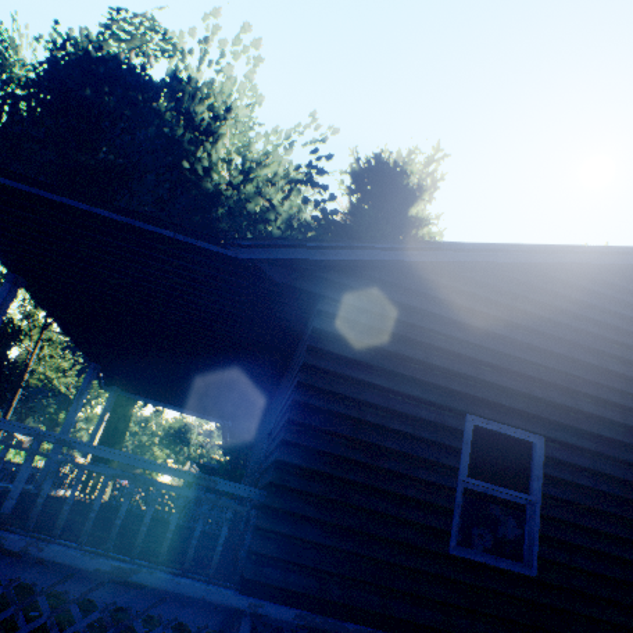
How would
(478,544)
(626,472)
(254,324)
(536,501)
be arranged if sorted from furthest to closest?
(478,544), (254,324), (626,472), (536,501)

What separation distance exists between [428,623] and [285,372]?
5095mm

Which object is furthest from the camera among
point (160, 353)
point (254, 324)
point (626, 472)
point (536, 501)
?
point (160, 353)

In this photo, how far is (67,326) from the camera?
949 centimetres

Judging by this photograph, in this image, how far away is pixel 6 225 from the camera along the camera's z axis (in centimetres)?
597

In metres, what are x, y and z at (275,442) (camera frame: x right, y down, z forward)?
(-0.53, 1.62, 5.55)

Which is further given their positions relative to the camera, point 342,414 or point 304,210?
point 304,210

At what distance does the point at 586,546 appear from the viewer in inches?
196

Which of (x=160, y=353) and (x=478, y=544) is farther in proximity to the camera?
(x=478, y=544)

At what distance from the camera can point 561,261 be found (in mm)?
5890

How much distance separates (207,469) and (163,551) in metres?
39.3

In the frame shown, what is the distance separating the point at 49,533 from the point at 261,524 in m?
2.80

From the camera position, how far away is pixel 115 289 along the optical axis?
23.0 feet

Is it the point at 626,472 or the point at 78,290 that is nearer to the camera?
the point at 626,472

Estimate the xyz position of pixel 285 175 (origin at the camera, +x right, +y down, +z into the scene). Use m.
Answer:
(-1.35, -5.91, 19.50)

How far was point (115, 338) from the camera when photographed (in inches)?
368

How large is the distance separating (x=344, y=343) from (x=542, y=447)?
271cm

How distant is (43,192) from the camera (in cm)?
488

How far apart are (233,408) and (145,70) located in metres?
20.4

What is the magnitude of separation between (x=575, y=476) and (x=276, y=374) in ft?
17.6

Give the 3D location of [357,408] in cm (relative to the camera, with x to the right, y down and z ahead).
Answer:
(47, 109, 511)

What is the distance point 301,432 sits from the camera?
487 centimetres

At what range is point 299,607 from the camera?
4.16 m
